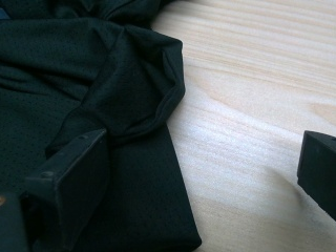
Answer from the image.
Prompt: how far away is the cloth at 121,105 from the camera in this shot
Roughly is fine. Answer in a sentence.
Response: Its depth is about 11cm.

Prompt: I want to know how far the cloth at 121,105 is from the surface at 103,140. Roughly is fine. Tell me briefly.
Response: approx 2cm

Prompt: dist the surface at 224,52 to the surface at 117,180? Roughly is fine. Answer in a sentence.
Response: I'd say 10cm.

